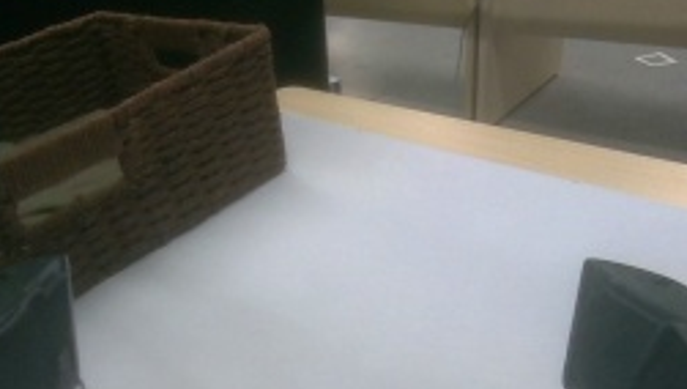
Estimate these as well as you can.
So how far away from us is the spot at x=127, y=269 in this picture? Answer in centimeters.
42.0 cm.
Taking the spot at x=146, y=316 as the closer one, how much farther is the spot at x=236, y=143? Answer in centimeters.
9.6 cm.
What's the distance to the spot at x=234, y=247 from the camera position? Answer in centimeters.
43.2 cm.
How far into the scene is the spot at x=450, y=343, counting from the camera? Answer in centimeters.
33.7 cm.
